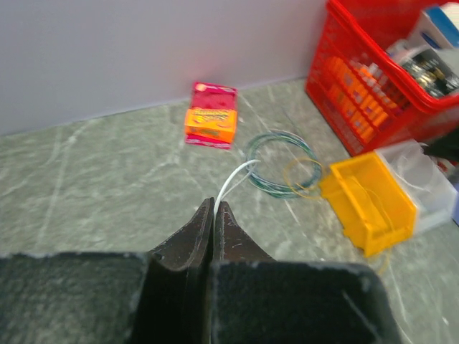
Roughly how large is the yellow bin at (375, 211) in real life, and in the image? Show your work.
True size ≈ 18.3 cm
Edges: (346, 160), (393, 244)
Apparent size = √((393 - 346)² + (244 - 160)²) = 96 px
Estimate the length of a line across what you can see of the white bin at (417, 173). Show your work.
True size ≈ 18.5 cm
Edges: (403, 142), (440, 224)
Apparent size = √((440 - 403)² + (224 - 142)²) = 90 px
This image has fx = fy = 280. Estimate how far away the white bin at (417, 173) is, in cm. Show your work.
Distance from the camera = focal length × true size / apparent size = 280 × 18.5 / 90 = 57.6 cm
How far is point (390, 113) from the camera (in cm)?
51.8
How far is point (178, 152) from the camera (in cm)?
59.9
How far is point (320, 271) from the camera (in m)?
0.033
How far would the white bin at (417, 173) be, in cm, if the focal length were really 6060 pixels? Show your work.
Distance from the camera = focal length × true size / apparent size = 6060 × 18.5 / 90 = 1245.7 cm
